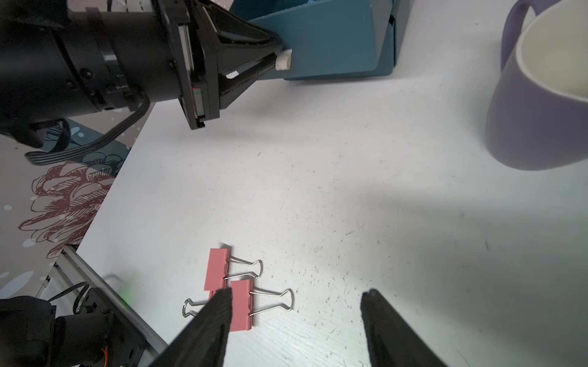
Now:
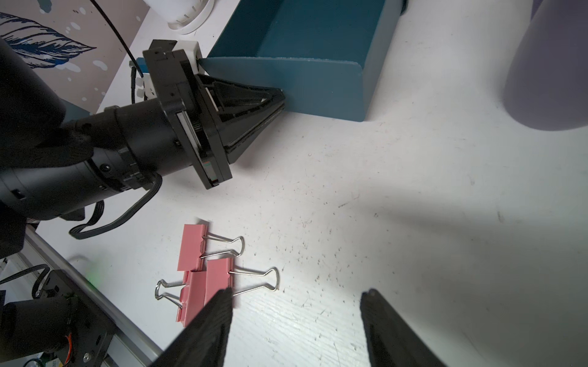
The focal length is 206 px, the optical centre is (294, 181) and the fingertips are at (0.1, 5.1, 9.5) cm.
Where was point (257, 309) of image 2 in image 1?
[274, 327]
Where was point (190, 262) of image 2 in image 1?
[214, 282]
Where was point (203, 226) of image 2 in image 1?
[226, 250]
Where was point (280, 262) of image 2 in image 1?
[294, 284]
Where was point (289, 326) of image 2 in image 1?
[303, 344]
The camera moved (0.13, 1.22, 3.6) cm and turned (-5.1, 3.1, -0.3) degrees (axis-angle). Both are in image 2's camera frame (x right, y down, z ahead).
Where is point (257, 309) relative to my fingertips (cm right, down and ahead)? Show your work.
Match in image 1: (274, 327)
Lens distortion: small
Without the rotation = (274, 327) rotated by (5.1, -3.1, 0.3) degrees = (263, 302)
Disparity in y = 302 - 309 = -7 px, too small to triangulate
Estimated depth ≈ 21.2 cm
Right of the camera ≈ -3.8 cm
Down from the camera ≈ 12.2 cm
From the fingertips = (right, down, depth) - fingertips = (-3.8, 12.2, 21.2) - (0.1, 5.1, 9.5) = (-3.9, 7.1, 11.7) cm
Is that point where the fingertips would close? no
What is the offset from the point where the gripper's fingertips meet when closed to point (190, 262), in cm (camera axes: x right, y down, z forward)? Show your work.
Match in image 1: (214, 282)
Lens distortion: small
Without the rotation = (214, 282) rotated by (5.1, -3.1, 0.3) degrees = (204, 262)
Disparity in x = 204 - 190 = 14 px
Pixels from centre = 204 - 294 = -90 px
Depth = (focal length · move right - pixels from centre · move ahead) / disparity = (206 · 0.13 - (-90) · 3.6) / 14 = (26.78 - (-324)) / 14 = 350.78 / 14 = 25.1 cm
Right of the camera ≈ -12.7 cm
Down from the camera ≈ 9.2 cm
From the fingertips = (right, down, depth) - fingertips = (-12.7, 9.2, 25.1) - (0.1, 5.1, 9.5) = (-12.8, 4.1, 15.6) cm
Is that point where the fingertips would close? no
